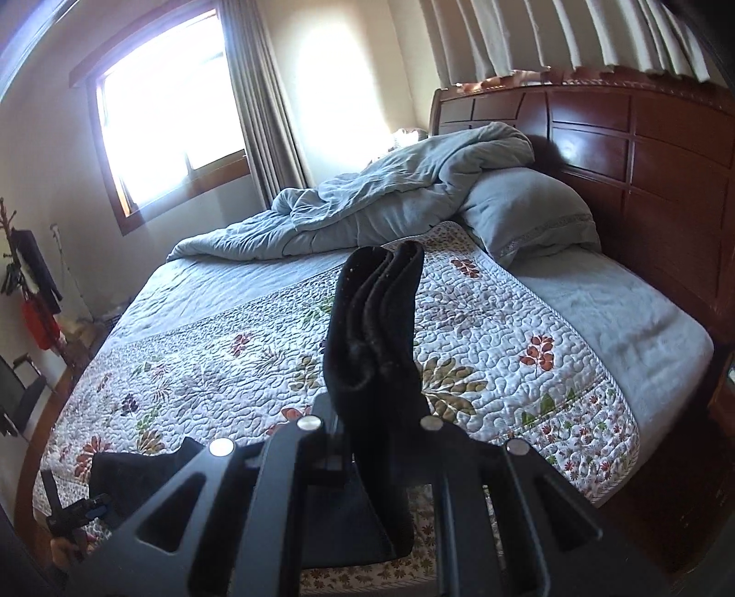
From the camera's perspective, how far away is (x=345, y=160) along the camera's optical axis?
6.397 ft

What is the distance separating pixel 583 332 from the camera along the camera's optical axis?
409mm

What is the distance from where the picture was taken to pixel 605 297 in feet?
1.524

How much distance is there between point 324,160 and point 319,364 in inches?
71.55

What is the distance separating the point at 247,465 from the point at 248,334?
0.684 m

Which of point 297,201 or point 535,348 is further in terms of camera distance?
point 297,201

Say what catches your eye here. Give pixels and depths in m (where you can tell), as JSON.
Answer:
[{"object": "window", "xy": [170, 106]}, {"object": "pants", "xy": [377, 317]}, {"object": "coat rack", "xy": [32, 285]}, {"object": "rumpled grey duvet", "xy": [368, 198], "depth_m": 0.850}, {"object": "wooden headboard", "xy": [643, 175]}]

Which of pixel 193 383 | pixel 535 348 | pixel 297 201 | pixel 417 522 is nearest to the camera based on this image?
pixel 417 522

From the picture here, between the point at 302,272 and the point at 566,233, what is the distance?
2.745 feet

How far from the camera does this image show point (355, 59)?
157.9cm

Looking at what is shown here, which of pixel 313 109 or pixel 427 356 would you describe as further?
pixel 313 109

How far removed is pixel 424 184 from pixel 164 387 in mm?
951

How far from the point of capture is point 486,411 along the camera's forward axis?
359mm

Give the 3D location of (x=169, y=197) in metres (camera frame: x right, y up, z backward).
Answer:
(-1.622, 0.842, -1.760)

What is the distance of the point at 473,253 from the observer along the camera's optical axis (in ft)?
2.359

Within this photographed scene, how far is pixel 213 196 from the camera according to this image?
1867 millimetres

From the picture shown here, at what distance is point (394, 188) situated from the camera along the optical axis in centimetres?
82.1
